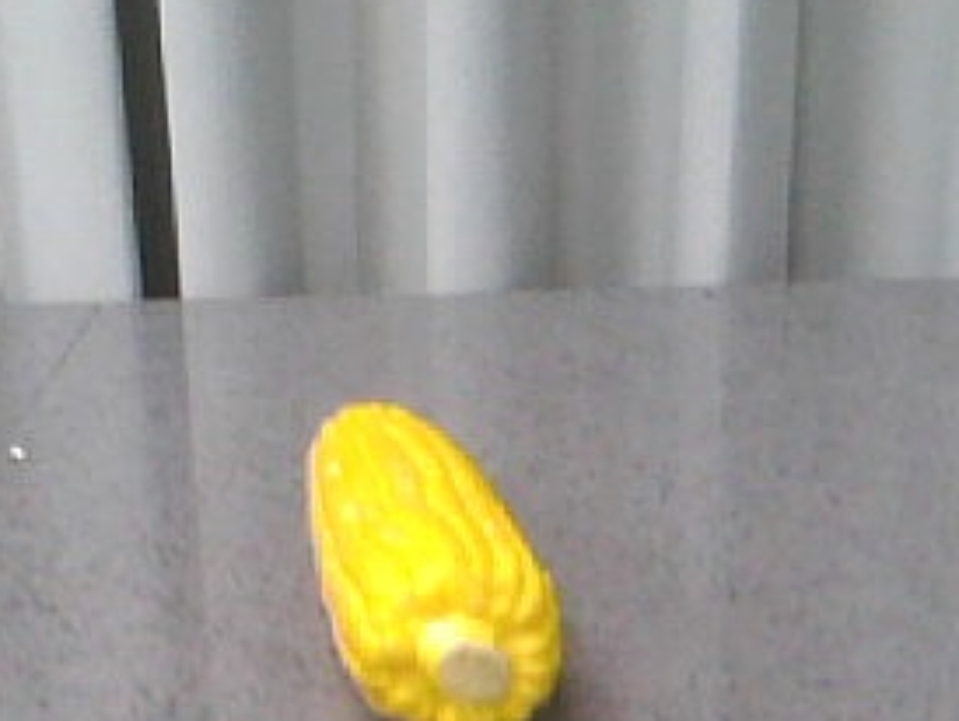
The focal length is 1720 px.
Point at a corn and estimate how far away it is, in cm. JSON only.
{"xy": [435, 589], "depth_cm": 37.0}
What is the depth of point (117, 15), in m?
0.749
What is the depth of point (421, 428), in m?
0.469
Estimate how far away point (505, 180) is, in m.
0.745
